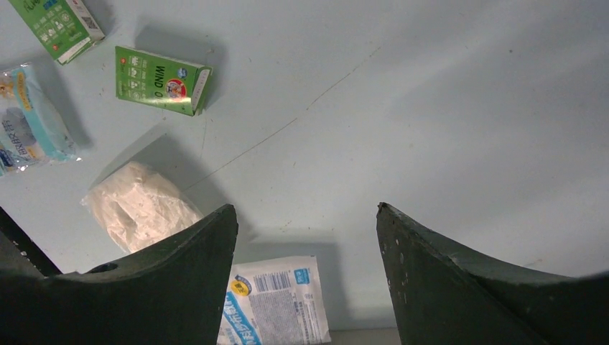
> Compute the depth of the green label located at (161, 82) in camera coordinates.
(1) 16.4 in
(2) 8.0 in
(2) 8.0 in
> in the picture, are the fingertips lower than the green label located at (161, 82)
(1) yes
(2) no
(1) yes
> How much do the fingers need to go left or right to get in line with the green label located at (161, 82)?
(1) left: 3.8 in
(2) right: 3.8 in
(1) left: 3.8 in
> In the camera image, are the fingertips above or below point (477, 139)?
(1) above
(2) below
(2) below
